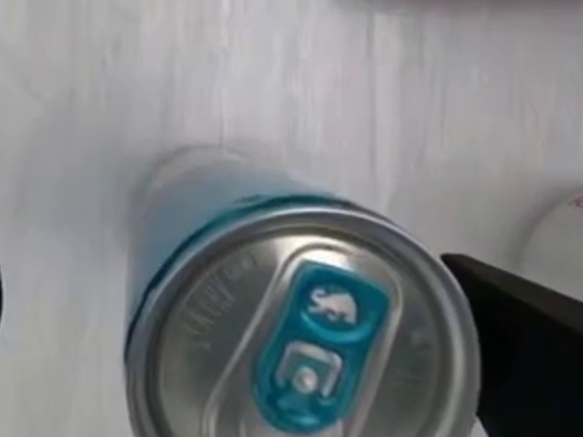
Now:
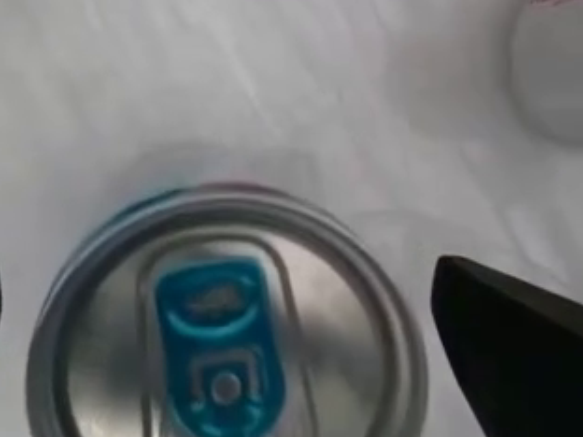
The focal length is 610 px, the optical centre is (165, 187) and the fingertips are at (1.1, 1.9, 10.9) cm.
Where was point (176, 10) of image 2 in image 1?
[295, 41]
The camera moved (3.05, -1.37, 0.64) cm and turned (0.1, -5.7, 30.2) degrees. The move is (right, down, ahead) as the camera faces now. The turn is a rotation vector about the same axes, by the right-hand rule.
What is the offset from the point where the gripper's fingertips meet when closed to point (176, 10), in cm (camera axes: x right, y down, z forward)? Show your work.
Match in image 1: (295, 41)
Lens distortion: small
Corrected for the turn = (295, 41) rotated by (-0.1, 5.7, -30.2) degrees = (263, -23)
Shift in x = 263 - 176 = 87 px
Pixels from centre = 263 - 165 = 98 px
Depth = (focal length × move right - pixels from centre × move ahead) / shift = (610 × 3.05 - 98 × 0.64) / 87 = (1860.5 - 62.72) / 87 = 1797.78 / 87 = 20.7 cm
Right of the camera = (x - centre x) × depth / focal length = (176 - 165) × 20.7 / 610 = 0.4 cm
Down from the camera = (y - centre y) × depth / focal length = (10 - 187) × 20.7 / 610 = -6.0 cm
Offset = (right, down, depth) - fingertips = (0.4, -6.0, 20.7) - (1.1, 1.9, 10.9) = (-0.7, -7.9, 9.8) cm
Is that point where the fingertips would close? no
